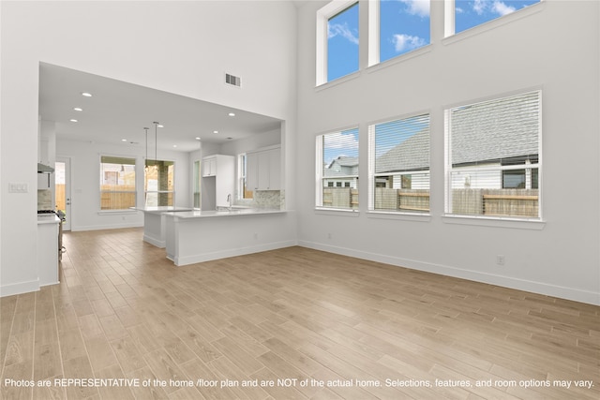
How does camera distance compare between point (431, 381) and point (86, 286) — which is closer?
point (431, 381)

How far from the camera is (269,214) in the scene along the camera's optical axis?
5.86m

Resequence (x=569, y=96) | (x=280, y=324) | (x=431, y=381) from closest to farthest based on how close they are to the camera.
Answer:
1. (x=431, y=381)
2. (x=280, y=324)
3. (x=569, y=96)

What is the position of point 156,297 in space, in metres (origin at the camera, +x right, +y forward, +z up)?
(-1.65, 3.14, -1.12)

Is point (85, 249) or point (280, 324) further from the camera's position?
point (85, 249)

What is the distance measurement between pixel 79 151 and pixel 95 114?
3.96m

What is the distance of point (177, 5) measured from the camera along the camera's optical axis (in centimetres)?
432

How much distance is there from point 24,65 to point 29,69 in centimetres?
6

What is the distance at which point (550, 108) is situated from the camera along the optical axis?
323cm

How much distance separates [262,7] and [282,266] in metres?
5.14

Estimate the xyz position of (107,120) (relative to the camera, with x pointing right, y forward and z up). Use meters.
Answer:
(-4.21, 5.98, 1.74)

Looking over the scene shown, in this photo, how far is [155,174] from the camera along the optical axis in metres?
10.2

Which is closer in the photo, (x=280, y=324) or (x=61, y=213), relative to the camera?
(x=280, y=324)

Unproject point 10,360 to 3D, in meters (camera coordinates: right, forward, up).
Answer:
(-2.03, 1.92, -1.12)

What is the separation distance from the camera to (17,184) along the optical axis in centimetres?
319

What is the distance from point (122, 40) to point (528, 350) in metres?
5.69

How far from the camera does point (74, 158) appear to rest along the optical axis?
840cm

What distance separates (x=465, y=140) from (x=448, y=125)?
1.12 feet

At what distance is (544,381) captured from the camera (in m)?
1.75

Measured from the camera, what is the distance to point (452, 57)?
3.99 metres

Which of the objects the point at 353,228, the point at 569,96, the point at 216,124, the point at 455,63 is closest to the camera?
the point at 569,96

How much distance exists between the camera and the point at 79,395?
1.59 m

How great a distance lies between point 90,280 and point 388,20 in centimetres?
636
